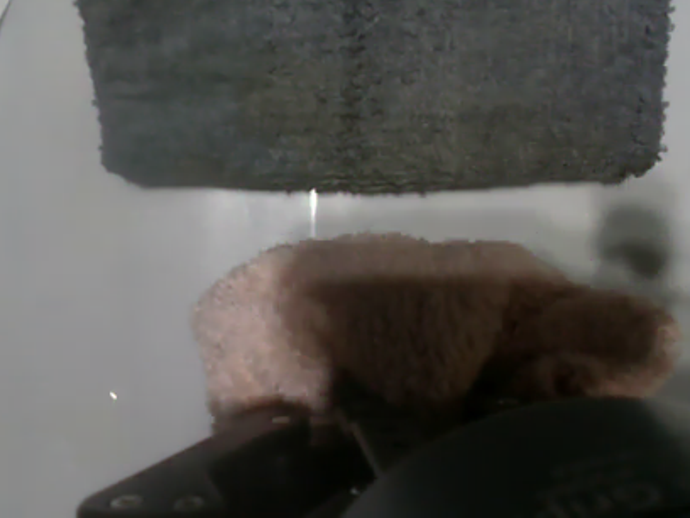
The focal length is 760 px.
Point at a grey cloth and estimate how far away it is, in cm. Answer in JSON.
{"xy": [364, 51], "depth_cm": 24.5}
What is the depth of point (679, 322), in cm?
28.9
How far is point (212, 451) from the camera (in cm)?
11.8
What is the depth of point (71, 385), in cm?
30.1
